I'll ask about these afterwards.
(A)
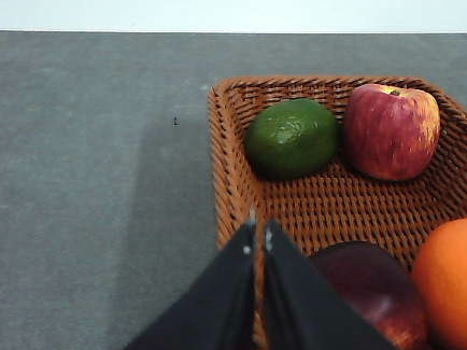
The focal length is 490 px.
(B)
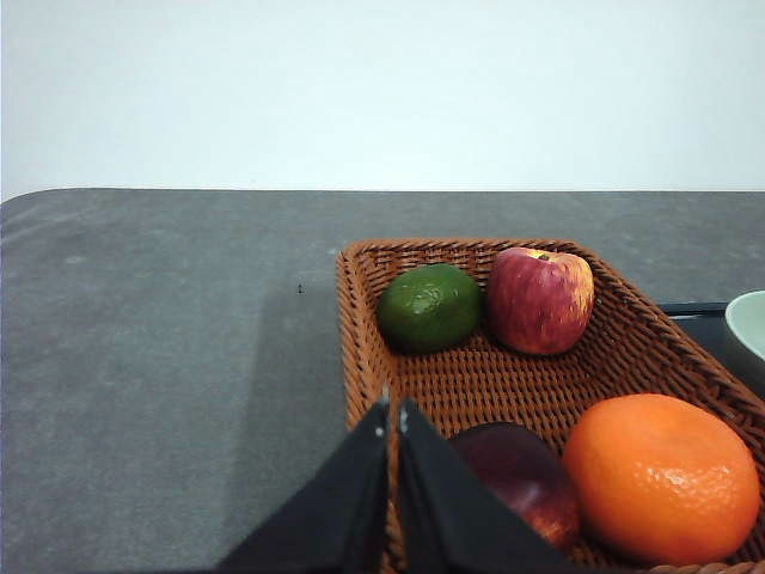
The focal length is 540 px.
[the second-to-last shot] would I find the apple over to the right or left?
Right
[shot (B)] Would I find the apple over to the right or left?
Right
